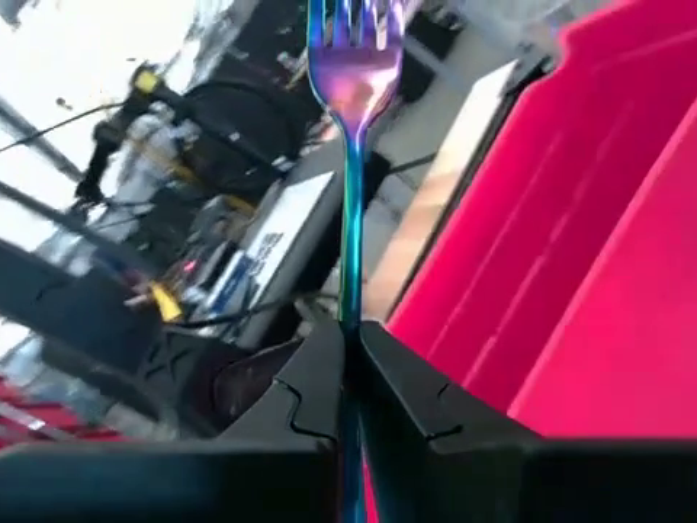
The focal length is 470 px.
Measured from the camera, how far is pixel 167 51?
3365 millimetres

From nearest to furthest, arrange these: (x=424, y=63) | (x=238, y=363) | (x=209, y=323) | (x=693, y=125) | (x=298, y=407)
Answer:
(x=298, y=407), (x=693, y=125), (x=238, y=363), (x=209, y=323), (x=424, y=63)

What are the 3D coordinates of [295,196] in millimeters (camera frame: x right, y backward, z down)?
(-93, -806, -111)

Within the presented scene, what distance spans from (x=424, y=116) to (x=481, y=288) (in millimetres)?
3114

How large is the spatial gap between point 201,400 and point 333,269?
35.6 centimetres

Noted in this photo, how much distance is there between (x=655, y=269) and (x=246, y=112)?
3.332 ft

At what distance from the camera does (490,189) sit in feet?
0.771

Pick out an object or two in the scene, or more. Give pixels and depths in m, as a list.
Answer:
- fork (352,87): 0.106 m

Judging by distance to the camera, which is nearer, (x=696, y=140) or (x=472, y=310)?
(x=696, y=140)

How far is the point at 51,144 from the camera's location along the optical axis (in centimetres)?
292.4

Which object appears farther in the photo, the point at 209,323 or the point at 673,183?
the point at 209,323

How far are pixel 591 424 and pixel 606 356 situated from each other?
21 millimetres

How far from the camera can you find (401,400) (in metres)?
0.069

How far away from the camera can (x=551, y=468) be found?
3.7 cm

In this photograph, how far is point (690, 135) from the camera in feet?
0.485

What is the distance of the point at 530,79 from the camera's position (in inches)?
16.73

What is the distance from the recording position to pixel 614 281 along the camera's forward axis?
14.7 centimetres

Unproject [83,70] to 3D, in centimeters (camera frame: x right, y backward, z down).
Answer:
(-184.2, -310.3, -132.9)
